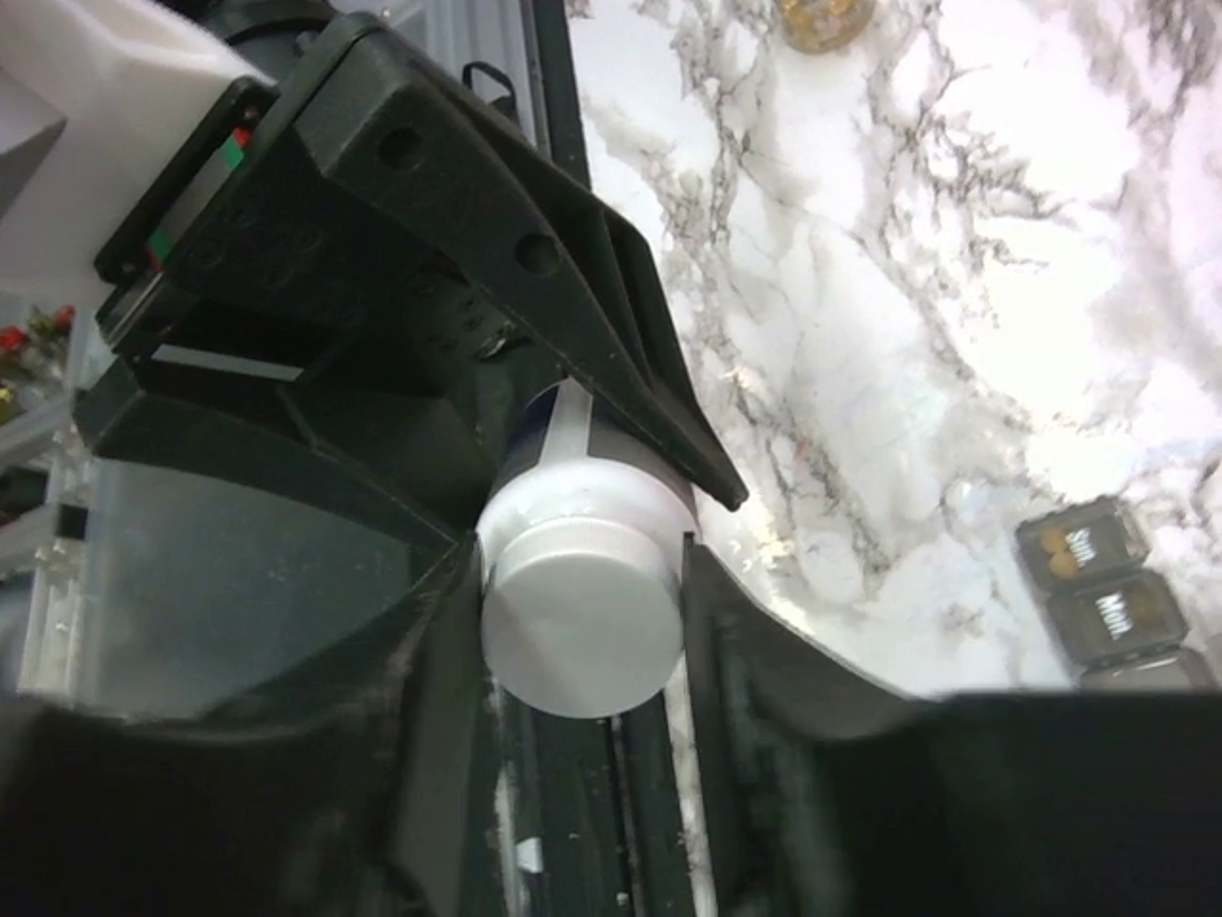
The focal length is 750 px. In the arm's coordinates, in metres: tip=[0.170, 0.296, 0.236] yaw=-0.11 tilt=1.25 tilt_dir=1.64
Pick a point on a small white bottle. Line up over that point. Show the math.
Small white bottle: pixel (587, 516)
Spot straight below the gripper: (585, 561)
Gap right in the image ≈ 0.006 m
Gap up in the image ≈ 0.006 m
Image right, in the arm's axes = (cos(yaw), sin(yaw)) = (cos(-0.11), sin(-0.11)) = (0.994, -0.110)
Image up, in the arm's axes = (-sin(yaw), cos(yaw)) = (0.110, 0.994)
Move = gap right × image right + gap up × image up = 0.006 × (0.994, -0.110) + 0.006 × (0.110, 0.994) = (0.007, 0.005) m
Target = tip + move = (0.170, 0.296) + (0.007, 0.005) = (0.177, 0.301) m
Length of the move = √(0.007² + 0.005²) = 0.009 m
Lined up before moving (within 0.02 m)? 0.009 < 0.02, so yes
